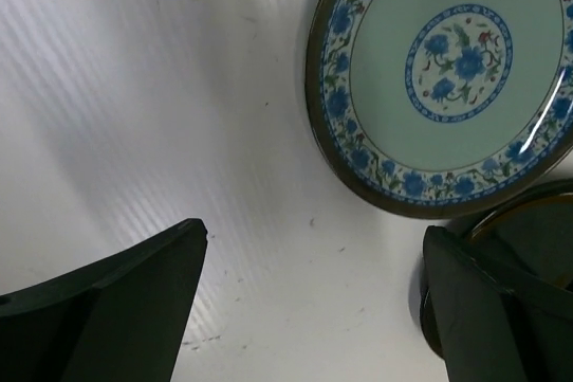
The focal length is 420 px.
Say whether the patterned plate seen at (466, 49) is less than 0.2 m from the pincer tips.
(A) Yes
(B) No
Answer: A
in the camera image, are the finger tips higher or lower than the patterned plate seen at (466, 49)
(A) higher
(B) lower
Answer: B
